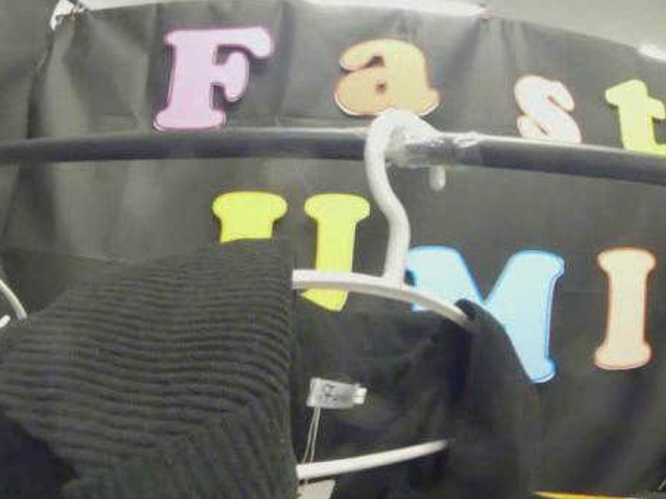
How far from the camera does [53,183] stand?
3.198 ft

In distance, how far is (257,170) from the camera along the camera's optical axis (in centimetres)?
94.0

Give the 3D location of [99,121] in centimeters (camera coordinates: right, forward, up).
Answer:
(-56.8, 103.3, 37.4)

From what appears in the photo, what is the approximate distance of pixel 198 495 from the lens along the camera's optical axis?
70 mm

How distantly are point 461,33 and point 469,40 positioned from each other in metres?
0.03

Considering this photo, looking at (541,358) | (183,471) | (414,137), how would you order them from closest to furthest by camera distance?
1. (183,471)
2. (414,137)
3. (541,358)

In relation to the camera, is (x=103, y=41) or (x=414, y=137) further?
(x=103, y=41)

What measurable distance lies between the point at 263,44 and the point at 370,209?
0.54m

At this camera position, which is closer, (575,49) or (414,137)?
(414,137)

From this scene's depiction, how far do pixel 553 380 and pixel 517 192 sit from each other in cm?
39.9

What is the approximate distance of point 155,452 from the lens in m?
0.07

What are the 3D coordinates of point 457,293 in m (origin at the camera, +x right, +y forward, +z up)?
(0.229, 0.835, -0.088)

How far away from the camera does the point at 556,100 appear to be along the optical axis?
89.6 centimetres

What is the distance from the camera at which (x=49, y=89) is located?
3.495 feet

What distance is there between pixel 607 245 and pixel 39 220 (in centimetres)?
124.9

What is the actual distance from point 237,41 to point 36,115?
61.0cm

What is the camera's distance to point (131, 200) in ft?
3.12

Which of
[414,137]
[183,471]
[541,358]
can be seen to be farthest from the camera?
[541,358]

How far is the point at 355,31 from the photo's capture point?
101.0 cm

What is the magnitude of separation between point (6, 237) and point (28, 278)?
0.514 ft

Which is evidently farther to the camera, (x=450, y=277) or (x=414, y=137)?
(x=450, y=277)

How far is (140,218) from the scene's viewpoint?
0.94 meters

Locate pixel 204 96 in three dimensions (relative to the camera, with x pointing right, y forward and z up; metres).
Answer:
(-0.286, 1.021, 0.411)
